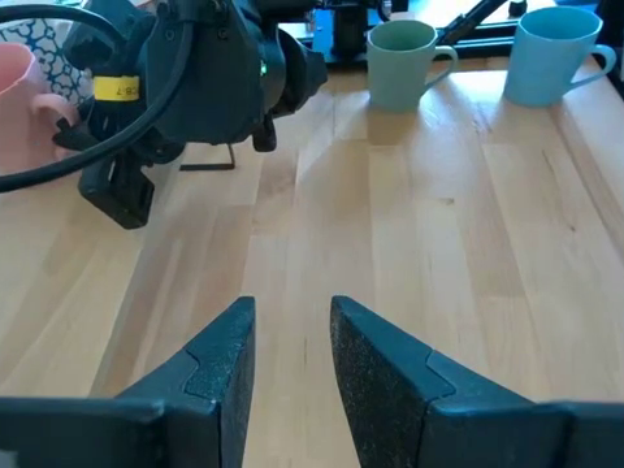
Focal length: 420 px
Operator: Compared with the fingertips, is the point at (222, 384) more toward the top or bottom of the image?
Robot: The point at (222, 384) is nearer the bottom of the image than the fingertips.
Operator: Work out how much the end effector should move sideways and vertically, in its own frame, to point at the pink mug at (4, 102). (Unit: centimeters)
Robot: In the end effector's frame, pointing the fingers straight at the pink mug at (4, 102) calls for a shift of 20.0 centimeters to the left and 4.5 centimeters up.
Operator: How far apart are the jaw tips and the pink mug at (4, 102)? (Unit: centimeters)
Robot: The gap from the gripper tips to the pink mug at (4, 102) is around 31.3 centimeters.
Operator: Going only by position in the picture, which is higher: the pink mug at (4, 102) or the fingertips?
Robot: The pink mug at (4, 102) is higher in the picture.
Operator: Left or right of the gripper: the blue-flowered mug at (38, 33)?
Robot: For alignment with the blue-flowered mug at (38, 33), the direction of travel is left.
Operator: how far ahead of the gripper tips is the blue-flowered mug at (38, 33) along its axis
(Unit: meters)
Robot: Ignoring sideways offset, the blue-flowered mug at (38, 33) is ahead of the fingertips along the gripper's pointing direction by 0.326 meters.
